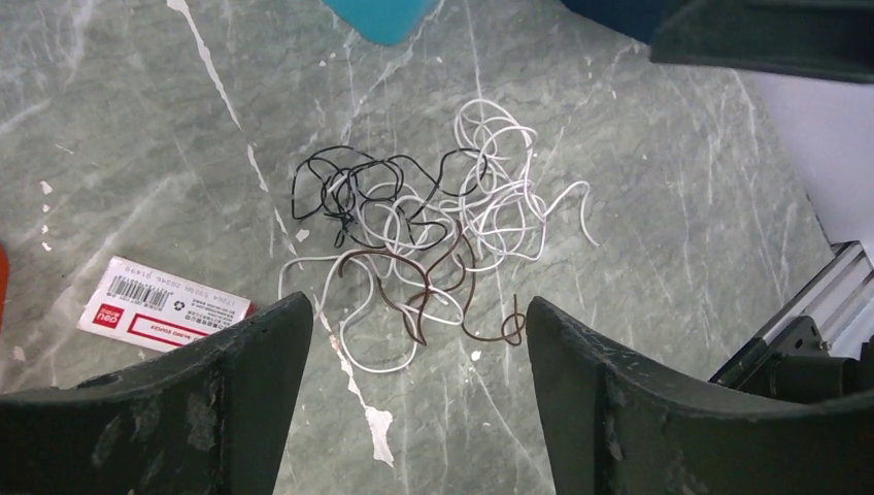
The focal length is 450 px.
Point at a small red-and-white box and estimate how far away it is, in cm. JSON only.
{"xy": [153, 309], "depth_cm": 22.1}
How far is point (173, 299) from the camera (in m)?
0.225
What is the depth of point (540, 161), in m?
0.371
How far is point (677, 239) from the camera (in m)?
0.426
